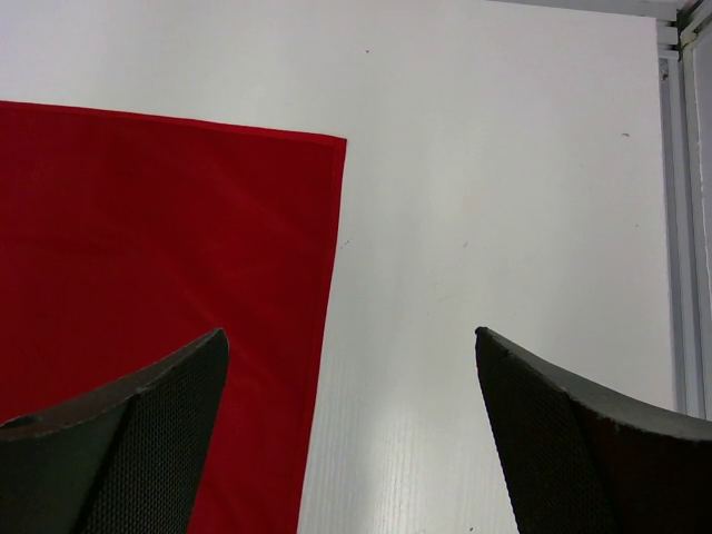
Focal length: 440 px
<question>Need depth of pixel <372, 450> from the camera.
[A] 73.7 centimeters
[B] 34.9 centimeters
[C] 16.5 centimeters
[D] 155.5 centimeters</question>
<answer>[B] 34.9 centimeters</answer>
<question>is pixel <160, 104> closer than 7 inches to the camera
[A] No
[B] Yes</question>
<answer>[A] No</answer>
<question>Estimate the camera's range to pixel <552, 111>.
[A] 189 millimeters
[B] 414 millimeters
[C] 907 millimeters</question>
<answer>[B] 414 millimeters</answer>
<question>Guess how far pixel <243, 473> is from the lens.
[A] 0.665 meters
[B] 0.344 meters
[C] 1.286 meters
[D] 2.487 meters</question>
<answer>[B] 0.344 meters</answer>
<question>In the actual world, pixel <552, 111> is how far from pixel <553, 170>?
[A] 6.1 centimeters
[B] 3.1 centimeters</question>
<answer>[A] 6.1 centimeters</answer>
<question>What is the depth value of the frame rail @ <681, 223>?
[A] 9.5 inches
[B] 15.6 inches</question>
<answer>[B] 15.6 inches</answer>
